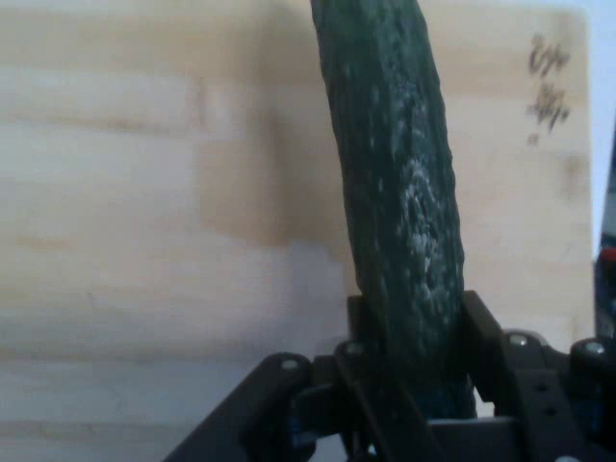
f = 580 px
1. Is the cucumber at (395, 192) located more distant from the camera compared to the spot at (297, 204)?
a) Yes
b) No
b
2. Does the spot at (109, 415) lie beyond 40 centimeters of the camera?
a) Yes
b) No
b
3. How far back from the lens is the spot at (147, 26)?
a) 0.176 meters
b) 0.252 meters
b
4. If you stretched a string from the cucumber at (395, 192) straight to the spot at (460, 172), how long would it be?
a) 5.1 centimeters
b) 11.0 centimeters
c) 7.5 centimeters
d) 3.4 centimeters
b
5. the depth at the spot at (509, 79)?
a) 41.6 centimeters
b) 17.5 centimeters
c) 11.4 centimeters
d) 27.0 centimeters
d
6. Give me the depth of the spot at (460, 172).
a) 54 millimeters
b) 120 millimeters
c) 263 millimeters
c
